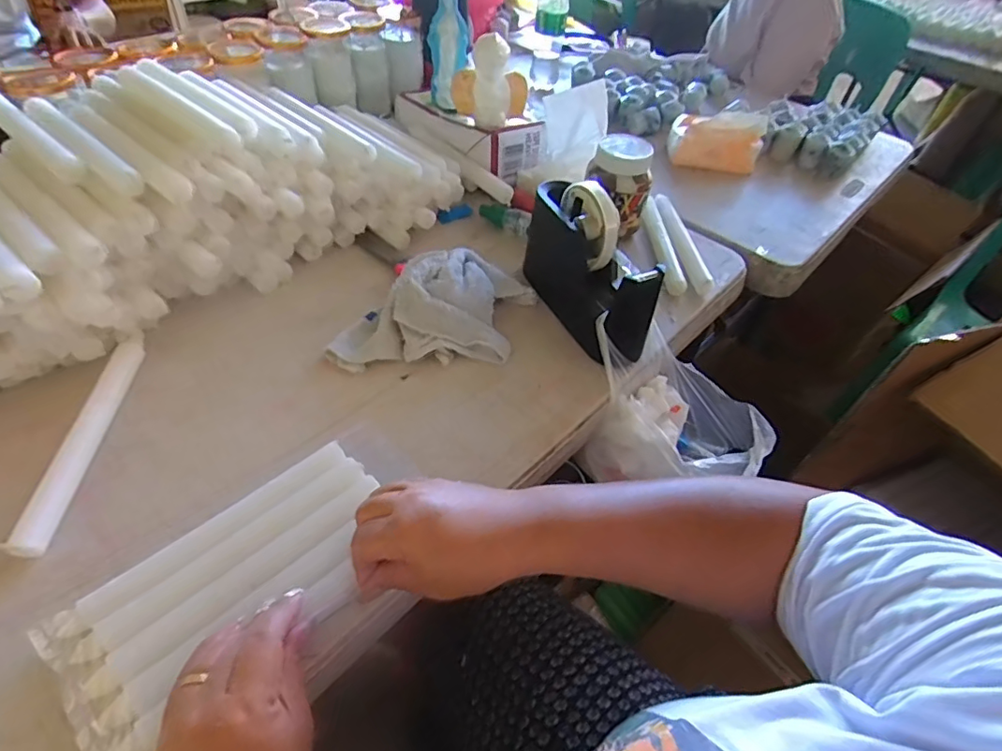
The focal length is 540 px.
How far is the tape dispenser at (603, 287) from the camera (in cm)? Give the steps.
Edges: (533, 211), (647, 337)
True size ≈ 16.9 cm
Apparent size = √((647 - 533)² + (337 - 211)²) = 170 px
Depth = focal length · true size / apparent size = 540 · 16.9 / 170 = 53.7 cm
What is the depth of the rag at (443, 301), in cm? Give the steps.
Edges: (325, 354), (510, 343)
True size ≈ 18.5 cm
Apparent size = √((510 - 325)² + (354 - 343)²) = 185 px
Depth = focal length · true size / apparent size = 540 · 18.5 / 185 = 54.0 cm
